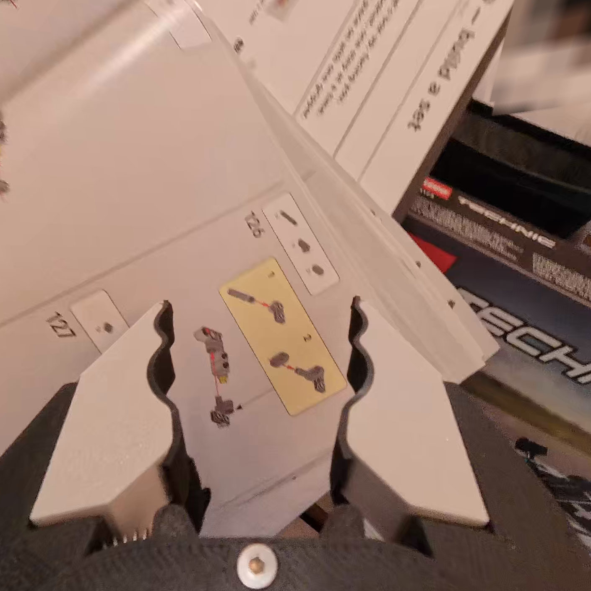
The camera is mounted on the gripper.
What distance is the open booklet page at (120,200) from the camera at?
6.1 inches.
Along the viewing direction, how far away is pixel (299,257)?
7.0 inches.
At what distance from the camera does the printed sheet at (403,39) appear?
7.7 inches.
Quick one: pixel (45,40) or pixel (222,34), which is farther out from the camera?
Pixel (222,34).
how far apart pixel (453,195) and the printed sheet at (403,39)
3.4 inches.
